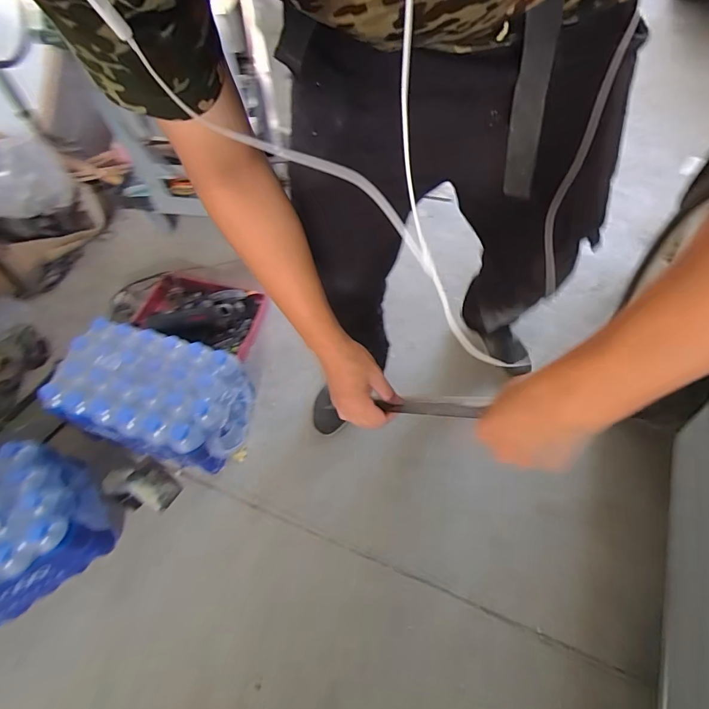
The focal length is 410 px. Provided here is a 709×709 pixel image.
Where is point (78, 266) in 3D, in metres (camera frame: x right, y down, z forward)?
(-0.894, -0.286, 1.322)

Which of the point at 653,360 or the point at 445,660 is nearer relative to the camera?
the point at 653,360

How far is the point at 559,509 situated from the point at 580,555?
98mm

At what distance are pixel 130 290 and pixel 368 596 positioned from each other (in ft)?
3.47

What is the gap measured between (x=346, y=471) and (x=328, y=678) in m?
0.40

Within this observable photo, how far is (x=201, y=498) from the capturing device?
38.79 inches

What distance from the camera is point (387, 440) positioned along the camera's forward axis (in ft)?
3.29

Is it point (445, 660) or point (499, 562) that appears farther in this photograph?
point (499, 562)

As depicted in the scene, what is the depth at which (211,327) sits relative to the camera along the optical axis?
1.19 m

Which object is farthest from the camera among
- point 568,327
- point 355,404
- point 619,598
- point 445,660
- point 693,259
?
point 568,327

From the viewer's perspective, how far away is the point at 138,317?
1.14 metres

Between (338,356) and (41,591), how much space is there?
83.3cm

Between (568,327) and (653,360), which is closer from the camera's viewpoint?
(653,360)

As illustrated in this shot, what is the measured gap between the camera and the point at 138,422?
83.6 centimetres

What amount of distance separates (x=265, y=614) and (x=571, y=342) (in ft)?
3.32

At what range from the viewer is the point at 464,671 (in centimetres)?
77.4

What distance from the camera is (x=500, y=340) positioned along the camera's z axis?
1.07m

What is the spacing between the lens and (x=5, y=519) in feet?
2.38

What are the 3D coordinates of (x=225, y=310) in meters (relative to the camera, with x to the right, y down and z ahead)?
(-0.337, -0.114, 1.060)

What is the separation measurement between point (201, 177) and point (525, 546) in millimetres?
935

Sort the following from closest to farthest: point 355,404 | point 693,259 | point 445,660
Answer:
point 693,259
point 355,404
point 445,660

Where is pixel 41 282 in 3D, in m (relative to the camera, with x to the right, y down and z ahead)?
(-0.976, -0.225, 1.271)

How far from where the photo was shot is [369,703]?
77.1 cm
